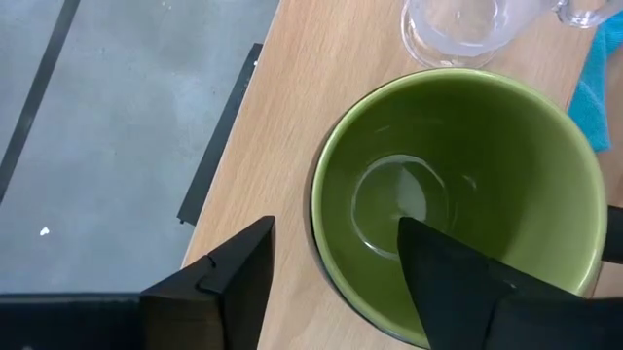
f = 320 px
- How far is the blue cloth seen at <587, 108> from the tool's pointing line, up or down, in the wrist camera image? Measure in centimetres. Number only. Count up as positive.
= +1.7
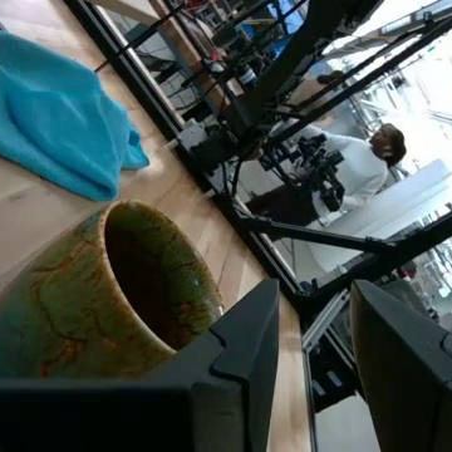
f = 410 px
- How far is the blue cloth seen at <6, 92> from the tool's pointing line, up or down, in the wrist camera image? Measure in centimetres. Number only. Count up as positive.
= +4.8
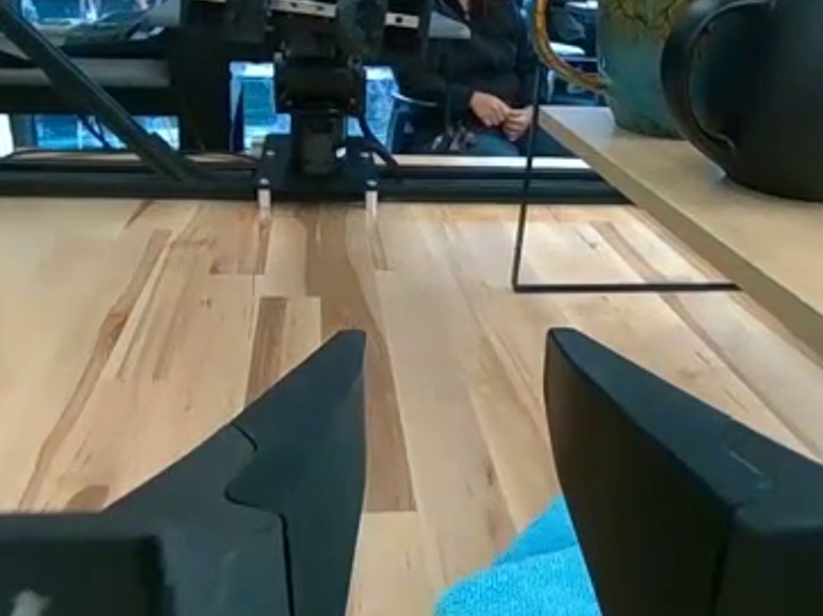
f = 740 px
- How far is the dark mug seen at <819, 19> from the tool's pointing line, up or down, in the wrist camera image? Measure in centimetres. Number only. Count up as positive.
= +3.2
